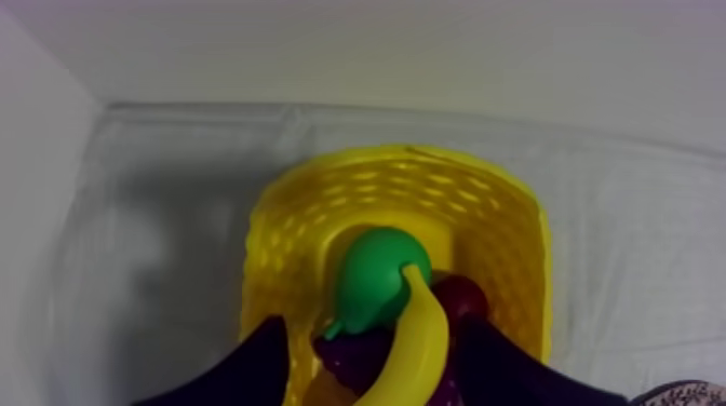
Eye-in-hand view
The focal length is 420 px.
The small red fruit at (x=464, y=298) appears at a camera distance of 30.9 cm.
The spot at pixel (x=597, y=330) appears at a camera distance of 35.2 cm.
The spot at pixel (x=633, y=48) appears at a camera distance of 27.6 cm.
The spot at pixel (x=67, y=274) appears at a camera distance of 38.1 cm.
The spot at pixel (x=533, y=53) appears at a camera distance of 31.0 cm.
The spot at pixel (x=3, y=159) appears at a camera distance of 28.9 cm.
